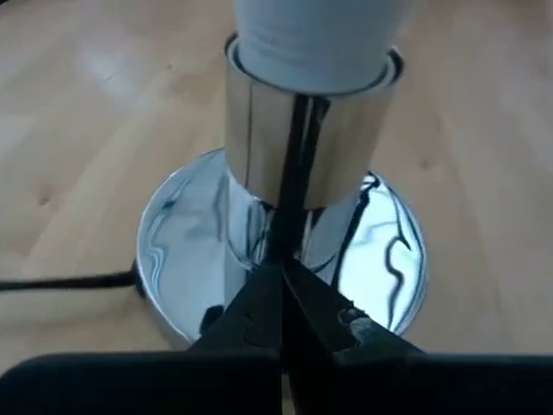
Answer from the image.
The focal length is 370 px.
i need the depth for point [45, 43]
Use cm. Around 25.2cm.
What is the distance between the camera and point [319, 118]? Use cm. Close to 8.3cm.
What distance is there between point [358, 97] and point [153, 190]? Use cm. That's roughly 10.6cm.
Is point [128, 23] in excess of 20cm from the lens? yes
